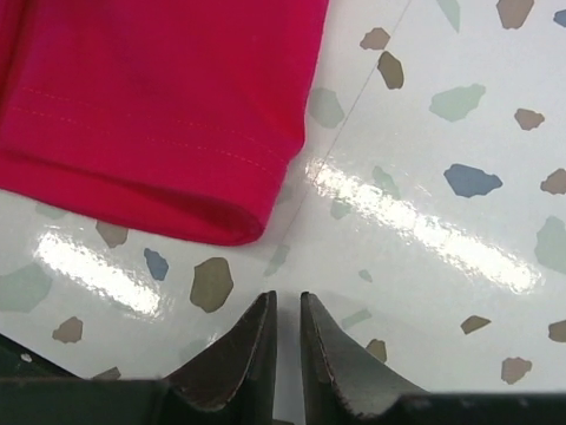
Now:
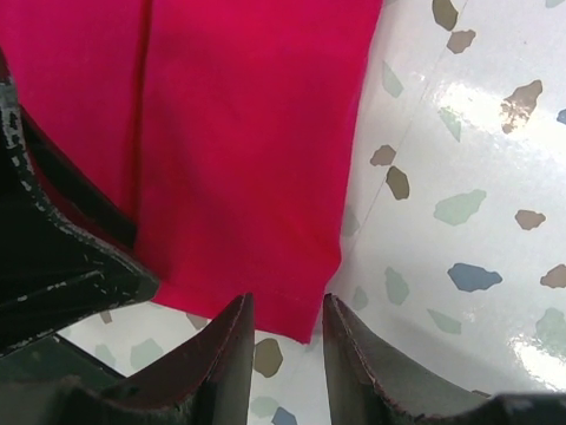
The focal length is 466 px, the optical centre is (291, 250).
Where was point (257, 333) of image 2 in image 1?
[199, 250]
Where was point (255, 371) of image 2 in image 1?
[192, 305]
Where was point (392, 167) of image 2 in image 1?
[384, 52]
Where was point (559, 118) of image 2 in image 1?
[555, 19]
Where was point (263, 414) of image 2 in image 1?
hidden
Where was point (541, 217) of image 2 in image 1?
[541, 118]
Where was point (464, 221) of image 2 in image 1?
[462, 117]
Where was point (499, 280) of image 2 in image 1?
[499, 184]
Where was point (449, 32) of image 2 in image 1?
out of view
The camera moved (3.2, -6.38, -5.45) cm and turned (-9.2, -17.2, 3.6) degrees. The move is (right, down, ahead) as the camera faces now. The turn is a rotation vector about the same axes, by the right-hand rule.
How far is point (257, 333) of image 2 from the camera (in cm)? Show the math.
Same point in image 1: (199, 250)
Lens distortion: small
With the camera's turn undone = (199, 250) rotated by (9.2, 17.2, -3.6) degrees = (338, 176)
Parallax in y = 176 - 333 = -157 px
Pixels from centre = 176 - 250 = -74 px
Depth = (focal length * move down - pixels from centre * move ahead) / parallax = (466 * (-6.38) - (-74) * (-5.45)) / (-157) = (-2973.08 - 403.3) / (-157) = -3376.38 / (-157) = 21.5 cm
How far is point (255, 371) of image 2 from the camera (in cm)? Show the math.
Same point in image 1: (192, 305)
Lens distortion: small
With the camera's turn undone = (192, 305) rotated by (9.2, 17.2, -3.6) degrees = (335, 231)
Parallax in y = 231 - 371 = -140 px
Pixels from centre = 231 - 250 = -19 px
Depth = (focal length * move down - pixels from centre * move ahead) / parallax = (466 * (-6.38) - (-19) * (-5.45)) / (-140) = (-2973.08 - 103.55) / (-140) = -3076.63 / (-140) = 22.0 cm
